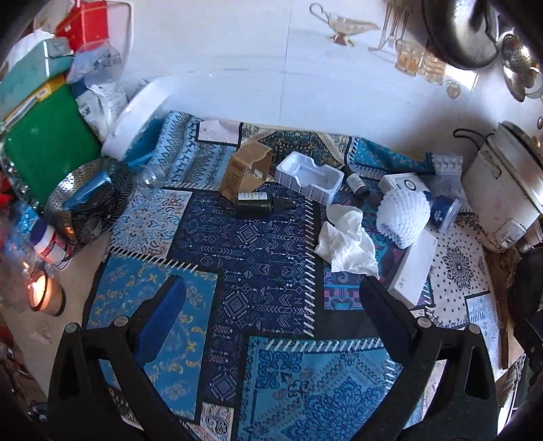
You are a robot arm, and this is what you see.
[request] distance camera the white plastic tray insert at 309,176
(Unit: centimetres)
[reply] 37.7 centimetres.
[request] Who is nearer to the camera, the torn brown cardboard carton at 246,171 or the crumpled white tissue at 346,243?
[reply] The crumpled white tissue.
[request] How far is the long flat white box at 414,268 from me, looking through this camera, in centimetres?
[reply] 25.3 centimetres.
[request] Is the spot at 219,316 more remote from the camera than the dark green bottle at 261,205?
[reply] No.
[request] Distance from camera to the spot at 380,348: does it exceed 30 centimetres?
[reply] No.
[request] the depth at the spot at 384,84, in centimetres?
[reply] 28.9 centimetres.
